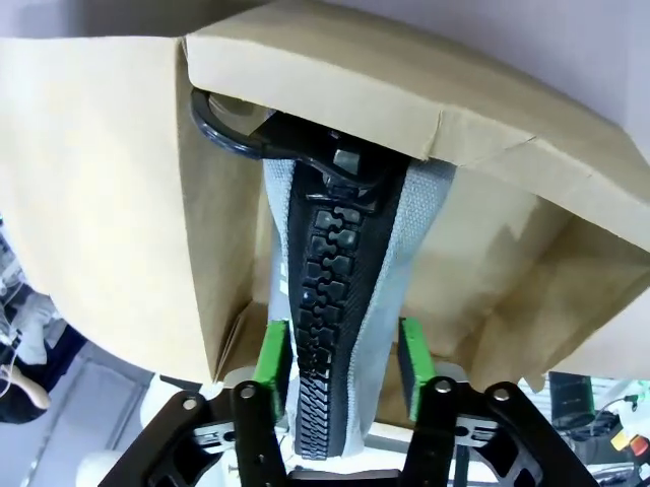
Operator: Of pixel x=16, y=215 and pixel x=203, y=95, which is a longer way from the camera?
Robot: pixel x=16, y=215
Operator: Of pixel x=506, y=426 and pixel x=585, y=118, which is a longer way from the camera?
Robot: pixel x=585, y=118
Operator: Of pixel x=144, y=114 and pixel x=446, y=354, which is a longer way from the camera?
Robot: pixel x=446, y=354
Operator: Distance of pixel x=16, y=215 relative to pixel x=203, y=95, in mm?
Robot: 186
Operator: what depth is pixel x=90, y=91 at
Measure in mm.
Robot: 102
